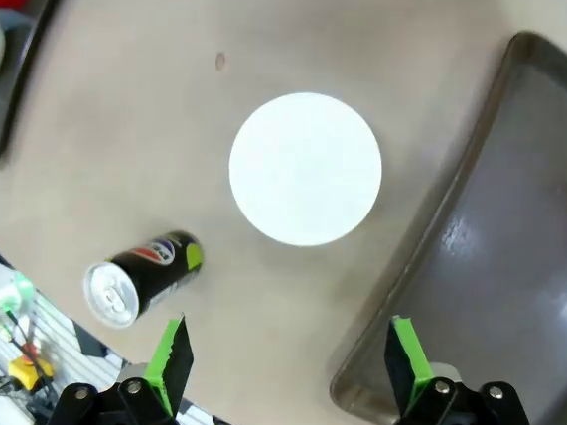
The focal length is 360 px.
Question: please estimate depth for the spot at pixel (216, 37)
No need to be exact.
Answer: 311 mm

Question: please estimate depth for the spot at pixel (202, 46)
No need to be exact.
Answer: 315 mm

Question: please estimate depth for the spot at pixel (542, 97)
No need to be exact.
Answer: 250 mm

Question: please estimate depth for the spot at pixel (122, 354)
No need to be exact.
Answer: 387 mm

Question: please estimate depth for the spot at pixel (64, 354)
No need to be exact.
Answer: 610 mm

